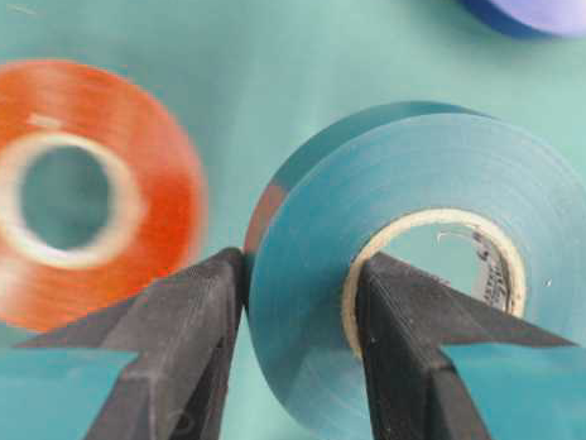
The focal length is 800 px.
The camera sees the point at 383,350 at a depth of 4.6in.
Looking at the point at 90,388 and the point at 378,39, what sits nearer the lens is the point at 90,388.
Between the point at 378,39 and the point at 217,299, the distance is 6.0in.
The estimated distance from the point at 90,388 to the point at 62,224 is 6.4in.
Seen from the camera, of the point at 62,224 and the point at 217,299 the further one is the point at 62,224.
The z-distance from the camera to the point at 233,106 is 9.8in.
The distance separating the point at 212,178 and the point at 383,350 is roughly 5.5in.
